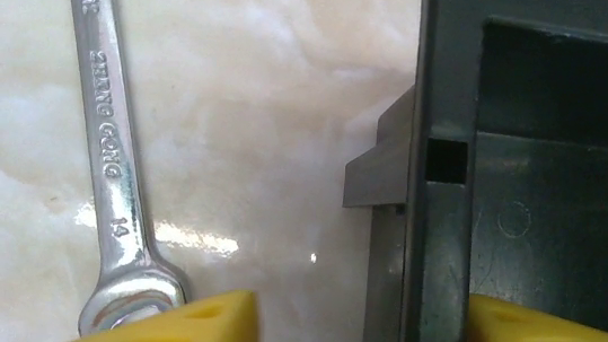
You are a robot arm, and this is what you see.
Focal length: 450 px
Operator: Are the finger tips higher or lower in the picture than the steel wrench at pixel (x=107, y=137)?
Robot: Lower.
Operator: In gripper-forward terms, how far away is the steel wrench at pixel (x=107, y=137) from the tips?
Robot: 52 millimeters.
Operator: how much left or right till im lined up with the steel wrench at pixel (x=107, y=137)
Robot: Left by 76 millimeters.
